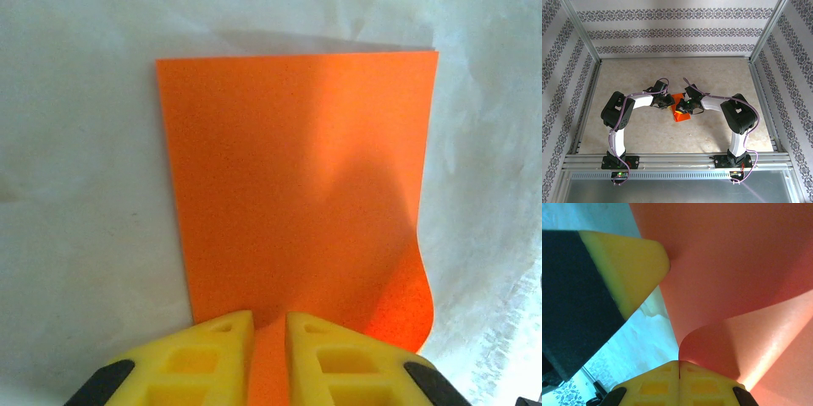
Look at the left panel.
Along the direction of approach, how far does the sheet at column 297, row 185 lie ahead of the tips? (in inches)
0.5in.
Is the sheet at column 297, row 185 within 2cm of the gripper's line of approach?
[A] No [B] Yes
[A]
